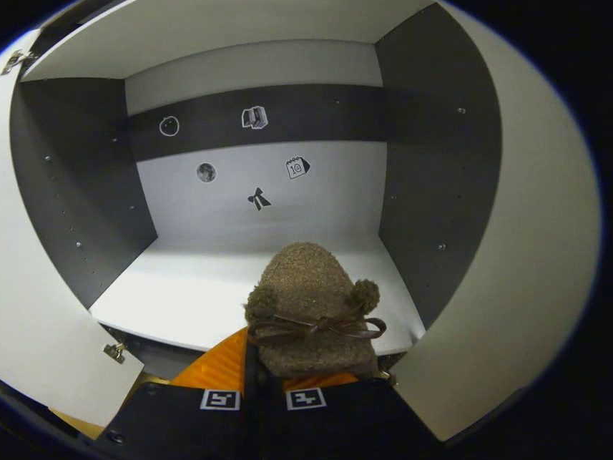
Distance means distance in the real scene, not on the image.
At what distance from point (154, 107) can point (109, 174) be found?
17.3cm

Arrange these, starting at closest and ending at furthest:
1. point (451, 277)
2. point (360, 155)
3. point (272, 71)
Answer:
point (451, 277) < point (272, 71) < point (360, 155)

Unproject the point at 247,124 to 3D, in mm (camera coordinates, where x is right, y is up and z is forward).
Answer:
(-94, 209, 350)

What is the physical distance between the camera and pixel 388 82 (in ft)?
0.954

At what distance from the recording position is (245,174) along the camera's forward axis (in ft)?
1.311

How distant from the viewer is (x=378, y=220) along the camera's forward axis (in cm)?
45.9

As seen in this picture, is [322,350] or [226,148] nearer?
[322,350]

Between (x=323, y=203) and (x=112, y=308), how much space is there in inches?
16.86

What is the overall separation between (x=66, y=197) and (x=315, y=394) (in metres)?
0.383

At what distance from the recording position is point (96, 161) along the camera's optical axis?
0.792 feet

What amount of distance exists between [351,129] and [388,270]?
0.277 m

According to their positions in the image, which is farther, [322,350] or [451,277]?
[451,277]

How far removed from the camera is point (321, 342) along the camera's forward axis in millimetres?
109

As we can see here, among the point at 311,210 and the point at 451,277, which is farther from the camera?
the point at 311,210

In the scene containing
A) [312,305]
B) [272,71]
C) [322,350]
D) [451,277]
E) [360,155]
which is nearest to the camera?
[322,350]

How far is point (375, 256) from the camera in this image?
15.63 inches

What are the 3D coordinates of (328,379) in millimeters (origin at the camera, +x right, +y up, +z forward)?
(15, -79, 87)

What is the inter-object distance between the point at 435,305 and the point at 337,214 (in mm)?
278

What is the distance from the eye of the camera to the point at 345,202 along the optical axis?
43.8cm

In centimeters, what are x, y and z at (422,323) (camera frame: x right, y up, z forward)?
(15.7, -13.2, 24.7)

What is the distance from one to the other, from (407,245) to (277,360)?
0.287 meters

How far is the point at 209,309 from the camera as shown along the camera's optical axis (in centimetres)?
27.4

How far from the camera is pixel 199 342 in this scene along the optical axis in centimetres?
22.0
